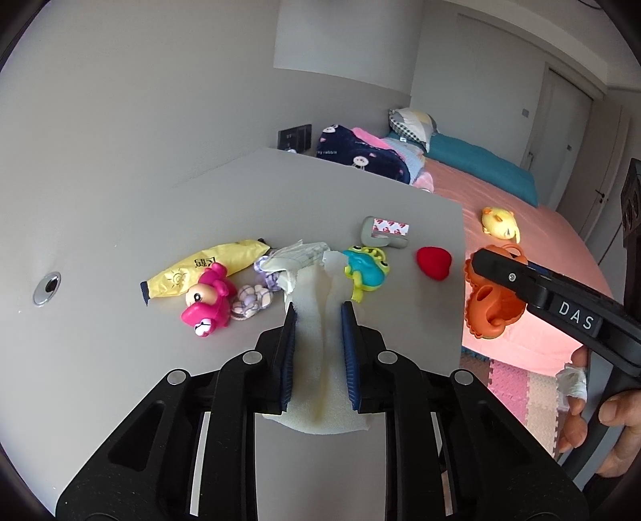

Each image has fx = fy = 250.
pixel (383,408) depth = 6.6 centimeters
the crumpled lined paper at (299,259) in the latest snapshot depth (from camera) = 22.7 centimeters
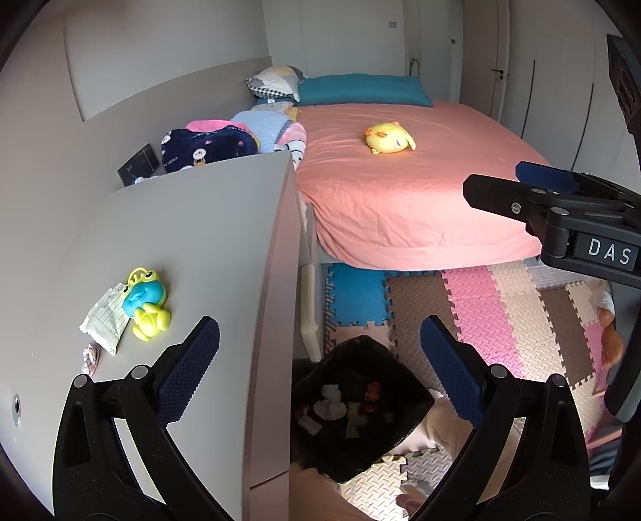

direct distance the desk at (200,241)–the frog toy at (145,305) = 11.4 centimeters
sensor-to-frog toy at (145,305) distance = 19.4 centimeters
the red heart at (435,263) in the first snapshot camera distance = 26.8 centimeters
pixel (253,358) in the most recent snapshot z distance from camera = 18.5 centimeters
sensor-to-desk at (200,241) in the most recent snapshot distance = 28.3 centimeters
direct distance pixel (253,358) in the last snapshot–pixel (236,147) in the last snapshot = 58.9 centimeters
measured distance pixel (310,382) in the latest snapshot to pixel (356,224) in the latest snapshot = 57.4 centimeters
